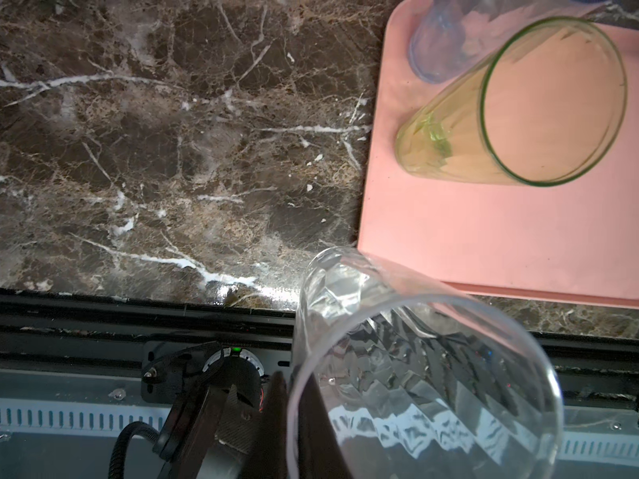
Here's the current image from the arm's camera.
**For point [406, 195] and point [259, 69], which is farther from the camera?**
Point [406, 195]

**Is the flat salmon-pink tray near [497, 248] located more distant from the camera compared to point [154, 28]?**
Yes

**i need the depth for point [274, 239]
Give it in cm.**
~28.9 cm

**What's the depth to point [170, 44]? Give it in cm.**
~24.4 cm

**Tell me how far it is between point [274, 239] and the flat salmon-pink tray near [497, 248]. Give it in cm.**
~25.3 cm

**Check which of point [190, 404] and point [532, 225] is farther from the camera.**
Point [532, 225]

